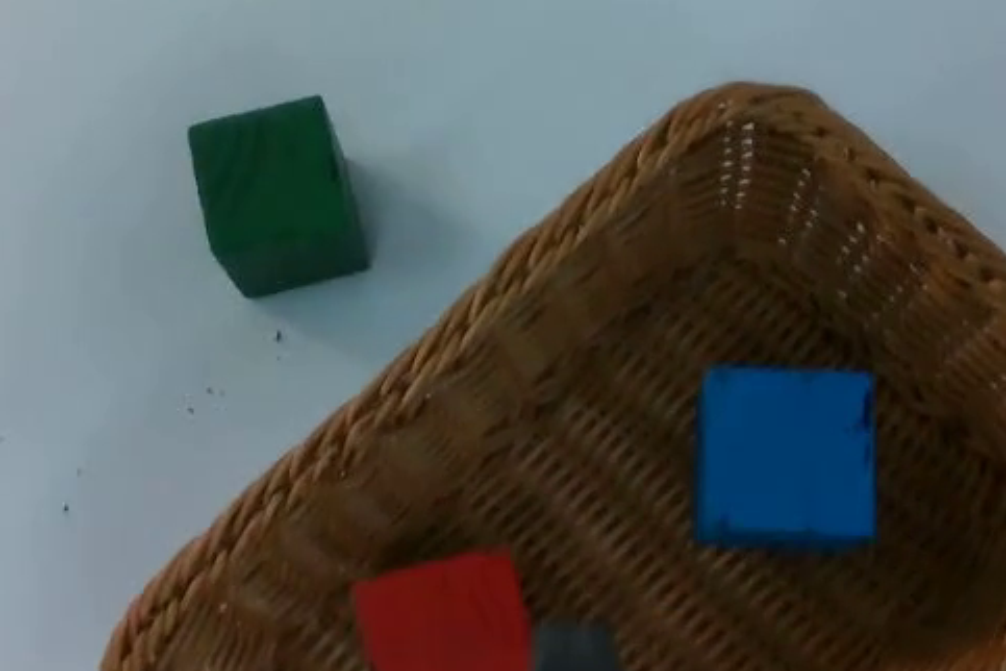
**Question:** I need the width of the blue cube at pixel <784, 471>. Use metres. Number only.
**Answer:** 0.051

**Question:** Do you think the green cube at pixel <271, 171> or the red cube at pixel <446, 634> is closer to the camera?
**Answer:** red cube

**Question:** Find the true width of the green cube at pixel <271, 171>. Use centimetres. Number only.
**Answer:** 5.0

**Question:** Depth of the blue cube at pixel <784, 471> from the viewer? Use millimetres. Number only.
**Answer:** 377

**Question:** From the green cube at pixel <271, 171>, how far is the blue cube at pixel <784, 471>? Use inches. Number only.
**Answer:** 7.7

